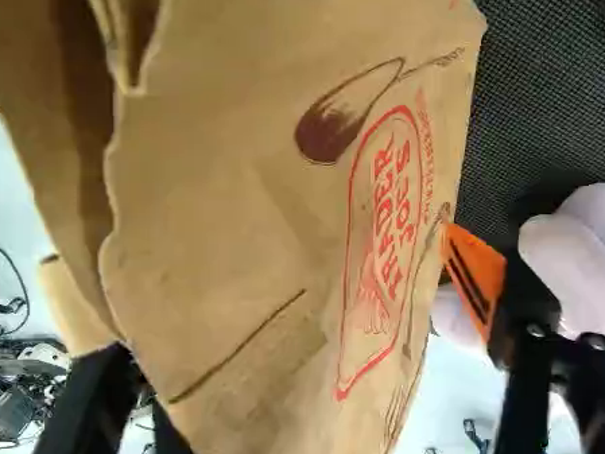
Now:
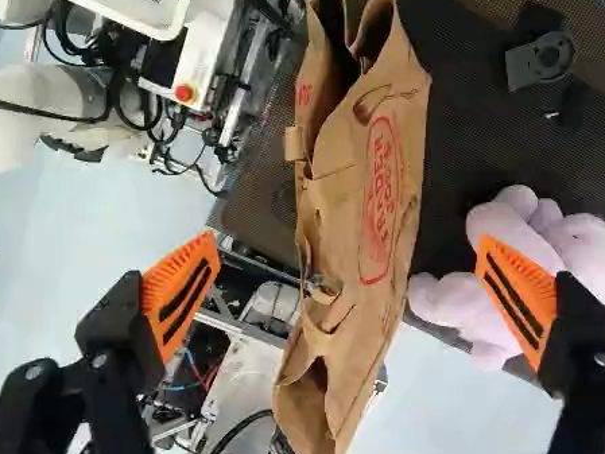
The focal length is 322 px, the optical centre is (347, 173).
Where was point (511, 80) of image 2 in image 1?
out of view
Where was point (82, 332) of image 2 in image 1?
moved
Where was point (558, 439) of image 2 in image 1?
on the gripper
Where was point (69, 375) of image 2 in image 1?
on the gripper
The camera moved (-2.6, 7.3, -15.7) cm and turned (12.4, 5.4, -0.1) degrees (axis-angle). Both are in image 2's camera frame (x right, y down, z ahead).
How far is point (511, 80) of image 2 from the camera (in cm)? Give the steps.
Match in image 1: out of view, so can't triangulate
Estimated depth ~ 48.6 cm
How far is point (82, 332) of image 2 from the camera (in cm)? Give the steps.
Match in image 1: it moved, so can't triangulate
Estimated depth ~ 10.6 cm
